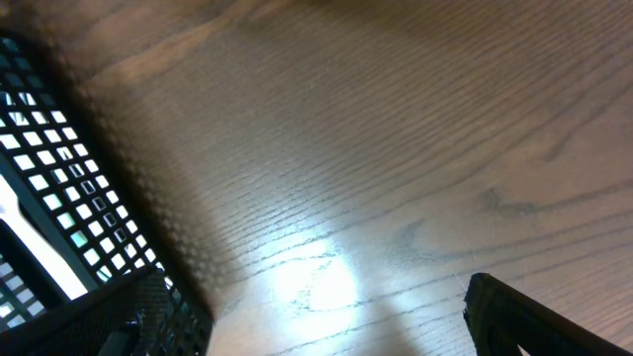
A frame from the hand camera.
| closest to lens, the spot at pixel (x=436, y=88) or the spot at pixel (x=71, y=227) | The spot at pixel (x=71, y=227) |
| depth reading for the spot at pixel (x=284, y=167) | 238 mm |
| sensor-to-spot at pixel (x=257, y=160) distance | 237 mm |
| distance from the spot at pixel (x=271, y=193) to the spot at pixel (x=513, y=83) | 188 mm |
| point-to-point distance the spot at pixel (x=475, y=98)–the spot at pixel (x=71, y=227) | 262 mm |
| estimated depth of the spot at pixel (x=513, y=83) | 219 mm |
